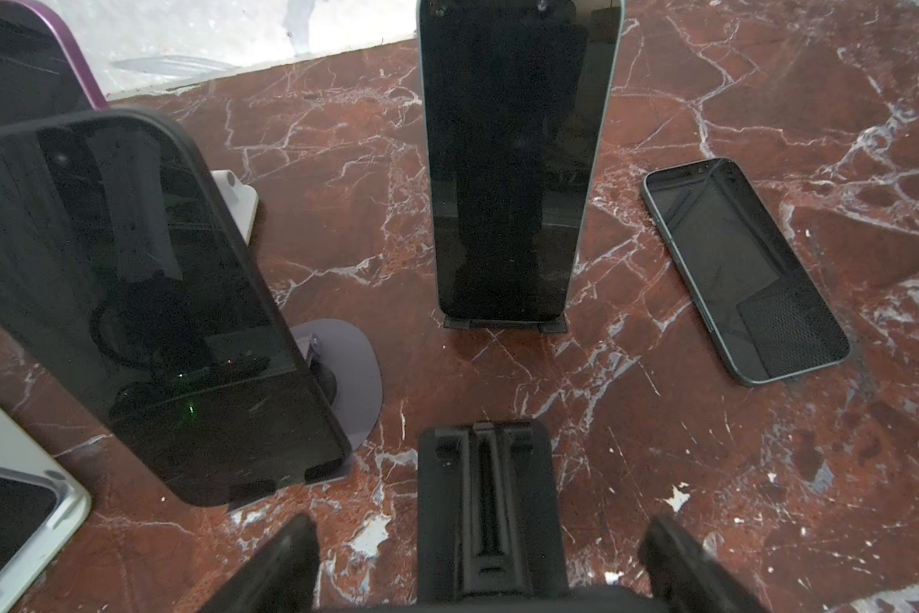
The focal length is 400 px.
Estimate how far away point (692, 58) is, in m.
0.34
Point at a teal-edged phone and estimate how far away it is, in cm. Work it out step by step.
Pixel: (518, 149)
Endpoints: (427, 149), (595, 151)
Apparent size = √((595 - 427)² + (151 - 149)²) = 168 px
Physical size ≈ 6.9 cm
Distance = focal length × physical size / apparent size = 400 × 6.9 / 168 = 16.4 cm
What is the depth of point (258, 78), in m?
0.35
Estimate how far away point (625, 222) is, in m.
0.28
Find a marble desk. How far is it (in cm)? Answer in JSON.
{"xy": [839, 499], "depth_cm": 20.1}
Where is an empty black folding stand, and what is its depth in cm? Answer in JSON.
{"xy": [484, 482], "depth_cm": 16.7}
